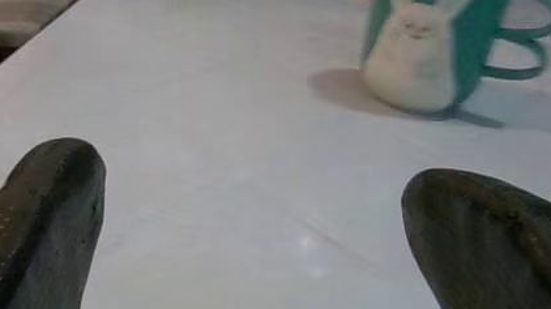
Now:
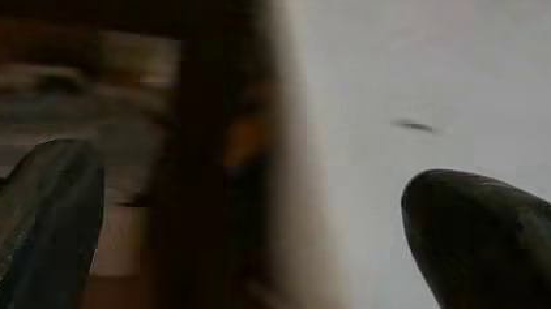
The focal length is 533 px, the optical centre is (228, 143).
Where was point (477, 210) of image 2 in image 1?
on the gripper
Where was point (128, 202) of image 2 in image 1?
hidden
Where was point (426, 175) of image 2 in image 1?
on the gripper
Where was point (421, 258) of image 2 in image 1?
on the gripper
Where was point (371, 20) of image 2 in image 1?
[49, 88]
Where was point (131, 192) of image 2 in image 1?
hidden
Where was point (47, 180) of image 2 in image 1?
on the gripper
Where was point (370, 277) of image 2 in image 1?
out of view
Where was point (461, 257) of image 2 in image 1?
on the gripper
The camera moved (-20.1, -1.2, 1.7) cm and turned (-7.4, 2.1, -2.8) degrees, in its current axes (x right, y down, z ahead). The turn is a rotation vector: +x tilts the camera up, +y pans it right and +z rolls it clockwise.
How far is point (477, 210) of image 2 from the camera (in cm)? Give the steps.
Match in image 1: it moves with the camera, so can't triangulate
Depth ≈ 8.2 cm
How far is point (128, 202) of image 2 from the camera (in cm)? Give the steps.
Match in image 1: hidden, so can't triangulate
Depth ≈ 86.9 cm
